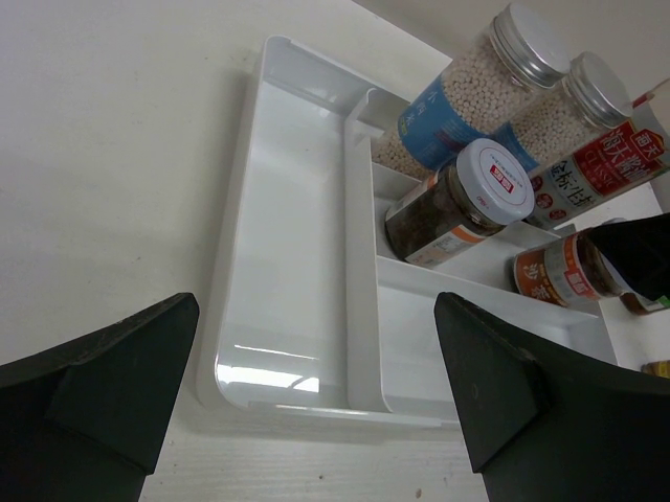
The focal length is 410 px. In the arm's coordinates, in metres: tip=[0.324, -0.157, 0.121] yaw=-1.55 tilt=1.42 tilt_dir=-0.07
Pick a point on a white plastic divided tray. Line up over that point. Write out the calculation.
White plastic divided tray: pixel (306, 284)
Where the gripper would land: (225, 367)
Gap right in the image ≈ 0.047 m
Gap up in the image ≈ 0.061 m
Image right, in the arm's axes = (cos(yaw), sin(yaw)) = (cos(-1.55), sin(-1.55)) = (0.021, -1.000)
Image up, in the arm's axes = (-sin(yaw), cos(yaw)) = (1.000, 0.021)
Move = gap right * image right + gap up * image up = 0.047 * (0.021, -1.000) + 0.061 * (1.000, 0.021) = (0.062, -0.046) m
New position = tip + move = (0.324, -0.157) + (0.062, -0.046) = (0.386, -0.203) m
Distance to move = sqrt(0.062^2 + (-0.046)^2) = 0.077 m
Lined up before the move (within 0.02 m)? 0.077 >= 0.02, so no
